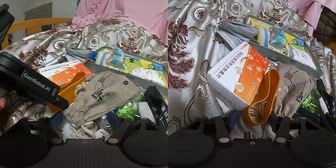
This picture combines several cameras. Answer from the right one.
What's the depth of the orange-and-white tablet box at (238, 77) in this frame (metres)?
0.146
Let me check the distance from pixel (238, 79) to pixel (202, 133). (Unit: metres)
0.096
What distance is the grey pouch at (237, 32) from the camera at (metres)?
0.204
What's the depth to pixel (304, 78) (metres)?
0.186
